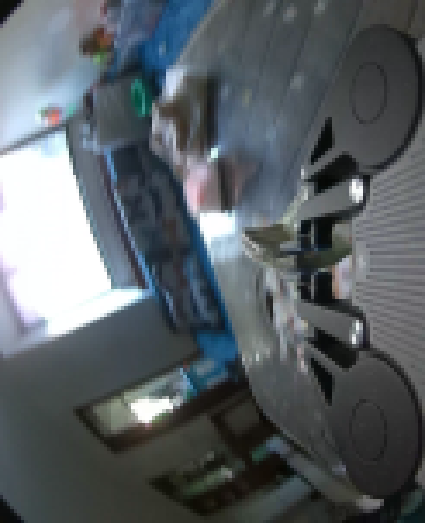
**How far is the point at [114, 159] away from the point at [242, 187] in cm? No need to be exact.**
170 centimetres.

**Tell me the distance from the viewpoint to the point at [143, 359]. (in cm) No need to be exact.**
211 centimetres.

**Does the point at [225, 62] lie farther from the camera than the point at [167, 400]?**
Nope.

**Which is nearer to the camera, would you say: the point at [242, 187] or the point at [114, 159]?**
The point at [242, 187].

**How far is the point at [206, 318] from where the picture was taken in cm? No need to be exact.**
189 centimetres.

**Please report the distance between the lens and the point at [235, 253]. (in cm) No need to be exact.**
54 centimetres.

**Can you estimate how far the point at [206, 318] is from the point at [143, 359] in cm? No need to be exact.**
84 centimetres.

